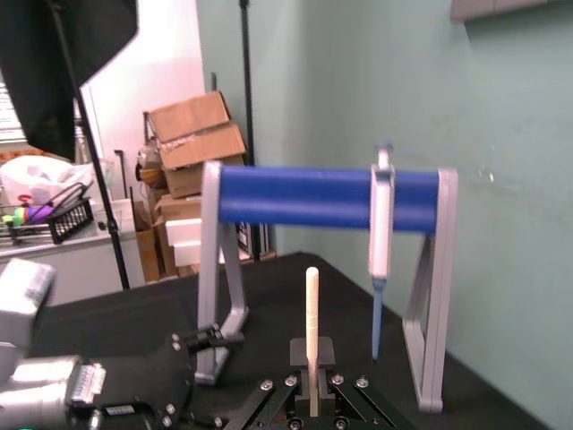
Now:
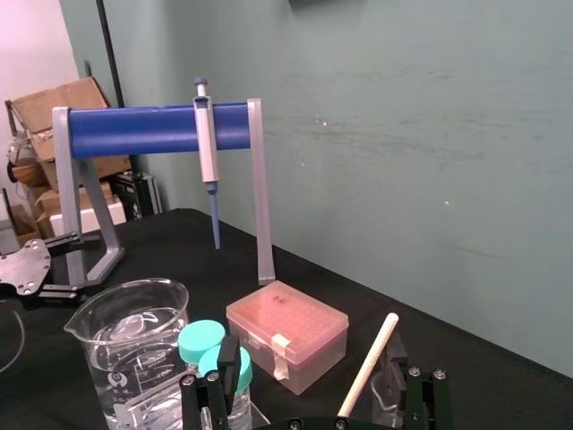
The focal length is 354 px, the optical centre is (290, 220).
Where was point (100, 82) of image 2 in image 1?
[225, 97]
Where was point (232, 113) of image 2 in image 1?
[416, 187]
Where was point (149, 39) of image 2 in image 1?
[279, 57]
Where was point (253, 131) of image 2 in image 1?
[444, 214]
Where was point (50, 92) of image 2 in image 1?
[181, 105]
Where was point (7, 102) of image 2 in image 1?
[145, 113]
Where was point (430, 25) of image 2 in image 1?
out of view
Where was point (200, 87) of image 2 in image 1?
[383, 154]
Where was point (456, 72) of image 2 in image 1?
out of view
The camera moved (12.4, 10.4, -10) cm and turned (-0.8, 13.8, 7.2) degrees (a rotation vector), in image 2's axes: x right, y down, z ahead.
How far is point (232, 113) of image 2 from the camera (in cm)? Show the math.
Same point in image 1: (416, 187)
Lens distortion: small
Corrected for the turn = (416, 187) rotated by (0.8, -13.8, -7.2) degrees = (321, 174)
Shift in x = 321 − 232 = 89 px
Pixels from centre = 321 − 290 = 31 px
Depth = (focal length × move right − pixels from centre × move ahead) / shift = (354 × 12.4 − 31 × (-10)) / 89 = (4389.6 − (-310)) / 89 = 4699.6 / 89 = 52.8 cm
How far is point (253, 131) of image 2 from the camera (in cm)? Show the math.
Same point in image 1: (444, 214)
Lens distortion: small
Corrected for the turn = (444, 214) rotated by (0.8, -13.8, -7.2) degrees = (349, 197)
Shift in x = 349 − 253 = 96 px
Pixels from centre = 349 − 290 = 59 px
Depth = (focal length × move right − pixels from centre × move ahead) / shift = (354 × 12.4 − 59 × (-10)) / 96 = (4389.6 − (-590)) / 96 = 4979.6 / 96 = 51.9 cm
